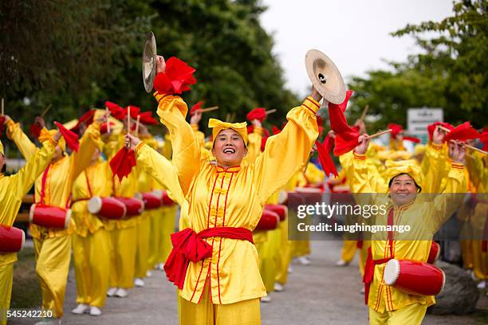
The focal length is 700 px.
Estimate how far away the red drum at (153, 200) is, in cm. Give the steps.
Endpoints: (142, 199), (161, 199)
Physical size: about 32.6 cm
Apparent size = 161 - 142 = 19 px
Distance = focal length * physical size / apparent size = 700 * 32.6 / 19 = 1201.1 cm
